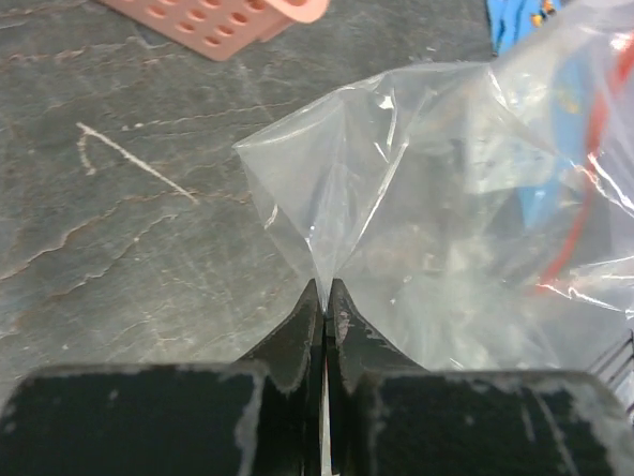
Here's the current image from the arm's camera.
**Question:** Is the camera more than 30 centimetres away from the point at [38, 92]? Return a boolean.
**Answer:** false

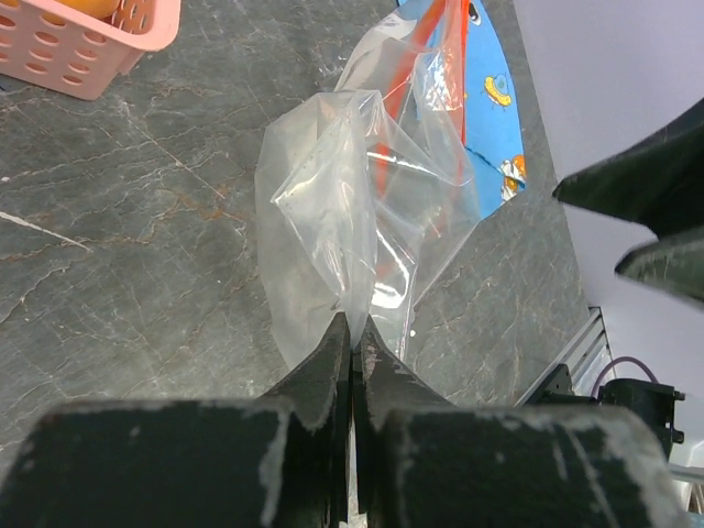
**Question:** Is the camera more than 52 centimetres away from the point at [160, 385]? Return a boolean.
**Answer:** false

